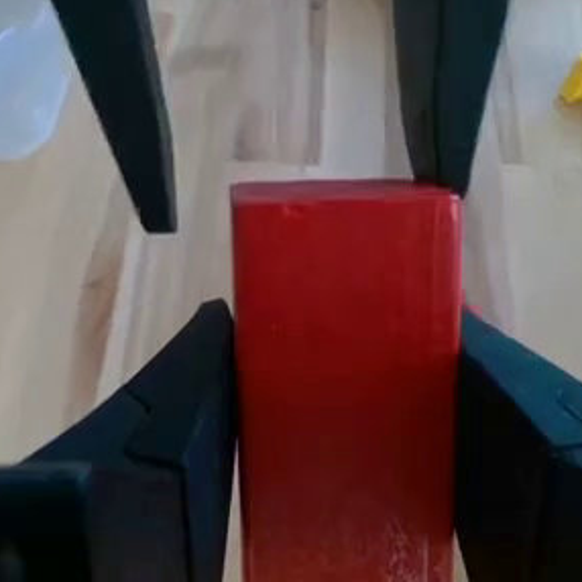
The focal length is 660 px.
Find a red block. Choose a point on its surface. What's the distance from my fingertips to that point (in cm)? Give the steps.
Where the fingertips would meet: at (332, 330), depth ≈ 10.9 cm
Red block: at (342, 245), depth ≈ 8.2 cm
Ahead = object depth - fingertip depth = 8.2 - 10.9 = -2.7 cm
Right of the fingertips ≈ -0.1 cm
Down from the fingertips ≈ -1.5 cm
Distance = √(ahead² + right² + down²) = √((-2.7)² + (-0.1)² + (-1.5)²) = 3.1 cm
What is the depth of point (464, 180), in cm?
9.3
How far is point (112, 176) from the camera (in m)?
0.325
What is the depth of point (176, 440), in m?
0.064
